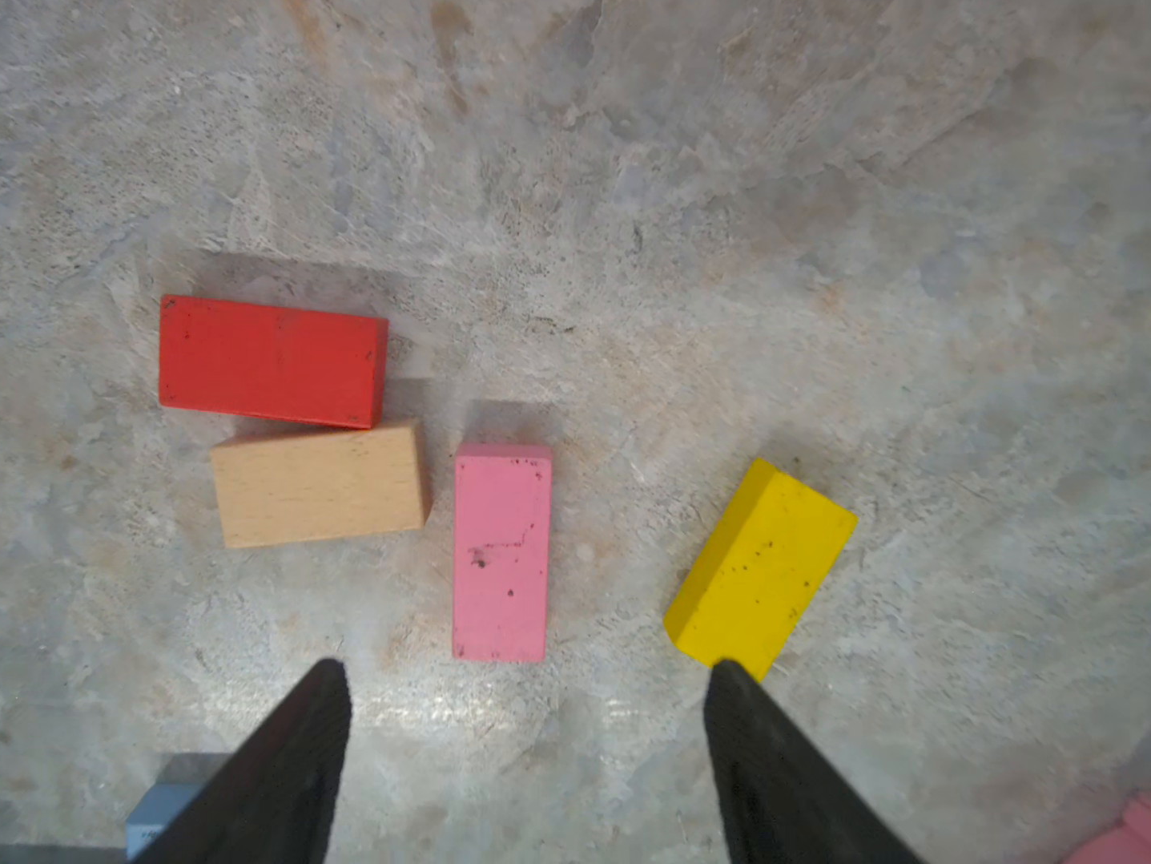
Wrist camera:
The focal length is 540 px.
Distance of the yellow block at pixel (777, 541) from the lens (cm)? Format: JSON Answer: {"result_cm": 16.4}
Any idea how far the pink block at pixel (499, 474) is from the red block at pixel (254, 361) (cm)? Format: JSON Answer: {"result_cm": 7.6}
How much length does the yellow block at pixel (777, 541) have (cm)? Format: JSON Answer: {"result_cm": 6.1}
How far should the jaws open to grab the pink block at pixel (499, 474) (cm)? Format: JSON Answer: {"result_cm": 2.8}
Tell me if the red block at pixel (254, 361) is wider than 1cm. Format: JSON Answer: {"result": true}
